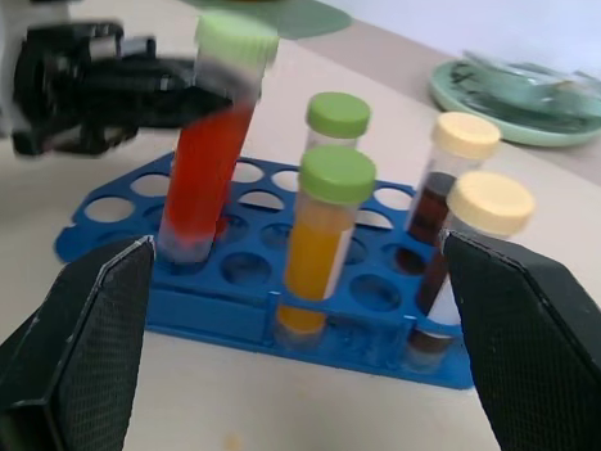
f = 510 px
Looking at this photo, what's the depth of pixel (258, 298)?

25.5 cm

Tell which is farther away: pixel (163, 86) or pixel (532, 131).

pixel (532, 131)

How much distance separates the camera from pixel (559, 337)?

6.9 cm

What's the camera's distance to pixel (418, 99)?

59.1 cm

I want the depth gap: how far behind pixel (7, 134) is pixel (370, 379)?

3.8 cm

